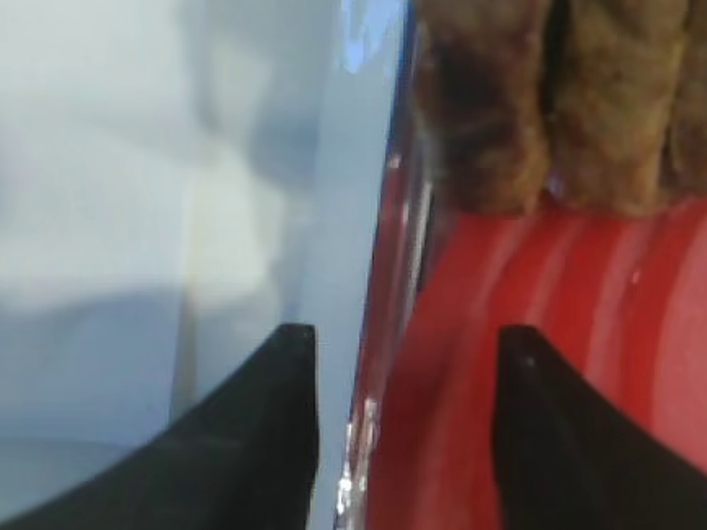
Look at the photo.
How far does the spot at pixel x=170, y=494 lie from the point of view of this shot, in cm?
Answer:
7.4 cm
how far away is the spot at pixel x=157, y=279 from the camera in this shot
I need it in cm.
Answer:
16.7 cm
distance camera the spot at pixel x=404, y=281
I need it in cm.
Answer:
13.7 cm
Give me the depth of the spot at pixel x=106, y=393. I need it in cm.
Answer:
17.3 cm
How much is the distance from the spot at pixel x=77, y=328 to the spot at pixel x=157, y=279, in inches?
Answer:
0.7 in
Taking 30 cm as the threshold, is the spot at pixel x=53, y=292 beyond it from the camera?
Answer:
no
